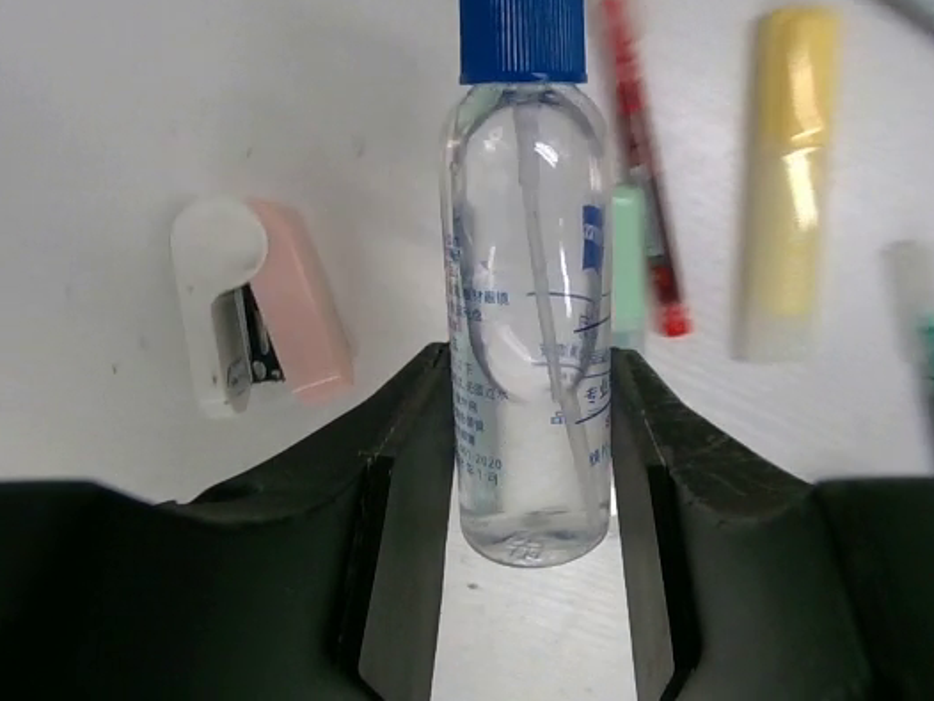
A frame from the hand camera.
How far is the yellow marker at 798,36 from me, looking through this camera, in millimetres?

219mm.

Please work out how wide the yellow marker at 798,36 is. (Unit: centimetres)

2.5cm.

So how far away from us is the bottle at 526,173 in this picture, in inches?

4.5in.

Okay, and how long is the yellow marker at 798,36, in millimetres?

117mm.

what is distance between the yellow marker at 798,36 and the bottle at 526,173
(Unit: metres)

0.146m.

